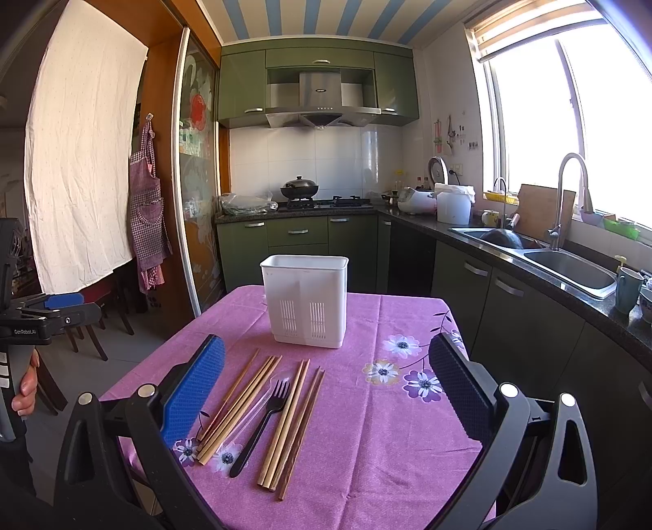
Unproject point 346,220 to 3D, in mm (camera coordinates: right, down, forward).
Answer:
(177, -372, 1905)

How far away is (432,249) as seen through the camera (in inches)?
44.03

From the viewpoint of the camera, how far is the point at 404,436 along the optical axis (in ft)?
0.825

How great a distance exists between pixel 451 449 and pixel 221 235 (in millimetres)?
1931

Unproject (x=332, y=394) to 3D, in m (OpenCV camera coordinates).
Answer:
(0.013, 0.183, 0.335)

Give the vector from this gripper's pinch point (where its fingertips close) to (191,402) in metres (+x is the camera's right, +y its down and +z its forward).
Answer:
(-0.052, 0.015, -0.052)

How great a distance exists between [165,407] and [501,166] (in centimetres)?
187.2

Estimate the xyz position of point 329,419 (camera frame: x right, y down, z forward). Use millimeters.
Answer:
(8, 199, 290)

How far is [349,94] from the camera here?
2040 mm

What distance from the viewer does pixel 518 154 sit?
1092 mm

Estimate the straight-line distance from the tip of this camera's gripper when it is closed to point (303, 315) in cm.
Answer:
30.1

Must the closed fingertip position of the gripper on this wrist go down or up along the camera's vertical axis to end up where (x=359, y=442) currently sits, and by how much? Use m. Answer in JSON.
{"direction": "down", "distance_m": 0.174}

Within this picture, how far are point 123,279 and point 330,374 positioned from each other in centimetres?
244.9

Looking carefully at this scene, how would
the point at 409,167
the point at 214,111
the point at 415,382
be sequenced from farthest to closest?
the point at 409,167, the point at 214,111, the point at 415,382

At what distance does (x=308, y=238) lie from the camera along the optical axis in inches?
75.57

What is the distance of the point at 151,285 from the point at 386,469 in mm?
1597

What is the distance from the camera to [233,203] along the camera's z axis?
1.855 meters

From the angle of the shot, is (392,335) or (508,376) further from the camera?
(508,376)

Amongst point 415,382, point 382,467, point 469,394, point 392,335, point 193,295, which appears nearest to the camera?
point 469,394

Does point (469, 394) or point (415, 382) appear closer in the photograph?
point (469, 394)

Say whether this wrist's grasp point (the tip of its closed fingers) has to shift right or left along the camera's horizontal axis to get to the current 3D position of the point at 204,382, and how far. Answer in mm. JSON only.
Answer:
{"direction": "left", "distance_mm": 51}

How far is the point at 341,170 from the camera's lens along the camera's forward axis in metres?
2.295

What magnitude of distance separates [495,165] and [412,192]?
64.4cm

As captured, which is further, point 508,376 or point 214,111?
point 214,111

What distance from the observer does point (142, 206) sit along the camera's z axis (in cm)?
110.3

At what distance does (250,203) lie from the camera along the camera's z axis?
6.191 feet

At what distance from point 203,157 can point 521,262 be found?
6.435ft
